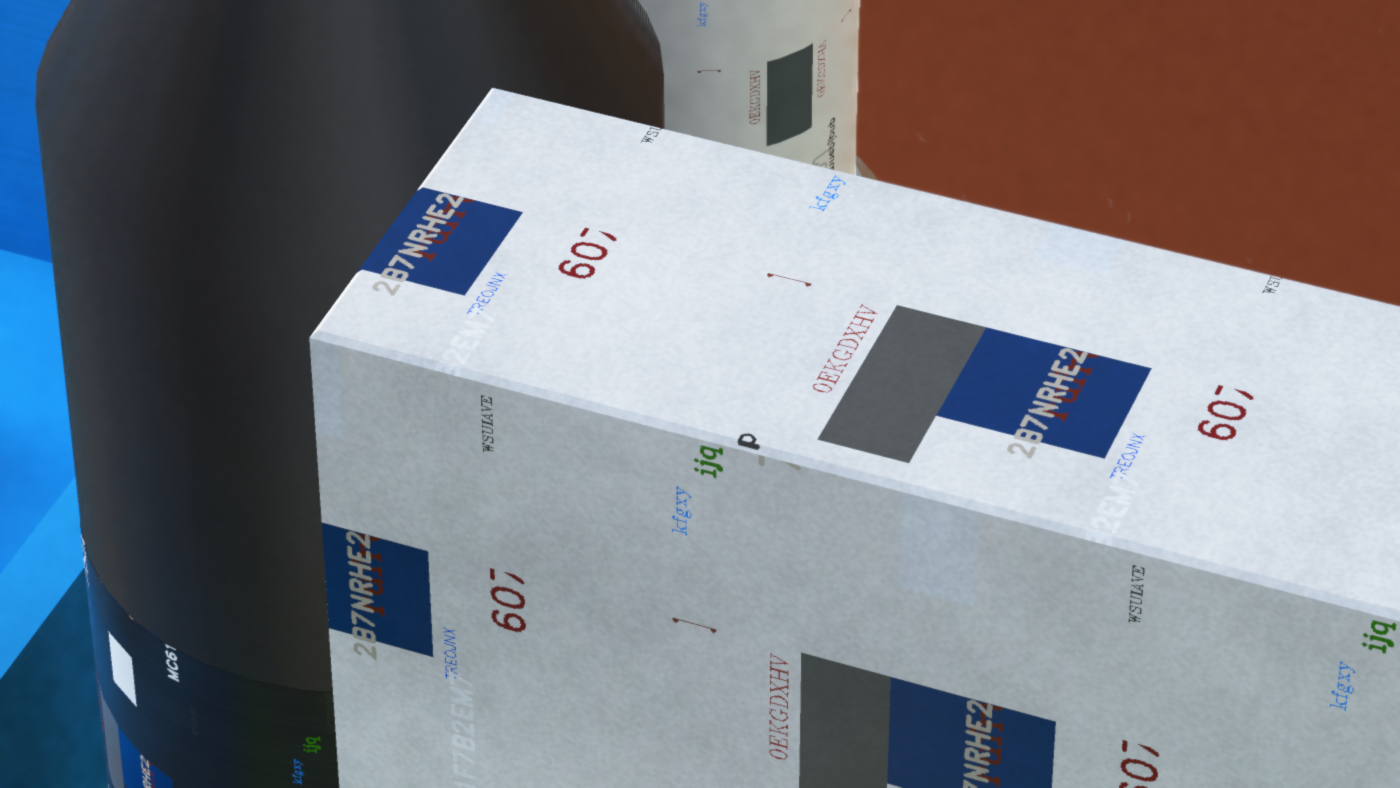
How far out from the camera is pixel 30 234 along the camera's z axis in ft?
3.38

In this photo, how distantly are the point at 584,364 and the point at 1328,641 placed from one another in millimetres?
93

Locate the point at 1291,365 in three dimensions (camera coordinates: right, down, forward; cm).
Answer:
(6.9, -0.3, 58.2)

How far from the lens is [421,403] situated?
0.59 metres

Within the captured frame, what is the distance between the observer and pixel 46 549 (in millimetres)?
857

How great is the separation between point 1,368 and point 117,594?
11.37 inches

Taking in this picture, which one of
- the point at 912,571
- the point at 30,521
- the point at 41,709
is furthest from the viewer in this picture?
the point at 30,521

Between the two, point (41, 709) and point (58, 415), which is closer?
point (41, 709)

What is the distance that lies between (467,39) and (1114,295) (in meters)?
0.11

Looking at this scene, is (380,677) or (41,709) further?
(41,709)

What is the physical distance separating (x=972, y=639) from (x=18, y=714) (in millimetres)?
306

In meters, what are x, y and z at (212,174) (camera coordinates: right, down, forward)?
(-0.065, -0.029, 0.664)

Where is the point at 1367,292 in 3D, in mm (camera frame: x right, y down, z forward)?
(325, -49, 2424)

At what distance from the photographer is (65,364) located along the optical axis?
71.7 centimetres

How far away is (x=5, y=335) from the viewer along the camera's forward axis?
1.02 m

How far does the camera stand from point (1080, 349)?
58.5 cm

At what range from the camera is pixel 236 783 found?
0.73 metres

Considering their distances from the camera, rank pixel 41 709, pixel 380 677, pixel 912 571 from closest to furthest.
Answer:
pixel 912 571 → pixel 380 677 → pixel 41 709

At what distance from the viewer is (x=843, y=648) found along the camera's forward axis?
58.5 centimetres

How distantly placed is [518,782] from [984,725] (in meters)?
0.07

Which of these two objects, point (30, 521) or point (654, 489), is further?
point (30, 521)

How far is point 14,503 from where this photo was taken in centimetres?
97.6

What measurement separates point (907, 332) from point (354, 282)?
6.6 cm
